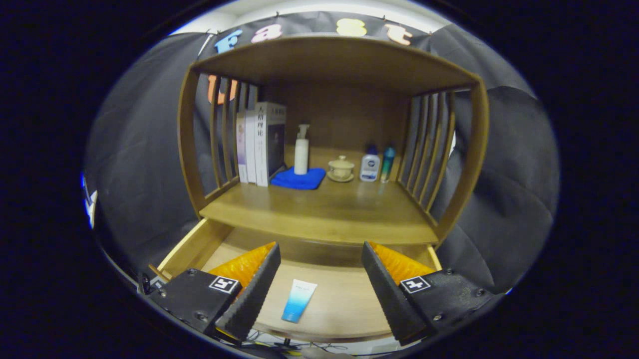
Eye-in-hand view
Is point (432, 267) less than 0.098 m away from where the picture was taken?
no
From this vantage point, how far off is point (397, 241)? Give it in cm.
25.7 cm
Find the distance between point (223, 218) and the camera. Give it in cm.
28.4 cm
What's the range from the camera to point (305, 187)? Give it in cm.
44.9 cm
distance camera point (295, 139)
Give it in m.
0.542 m
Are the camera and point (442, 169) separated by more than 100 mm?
yes
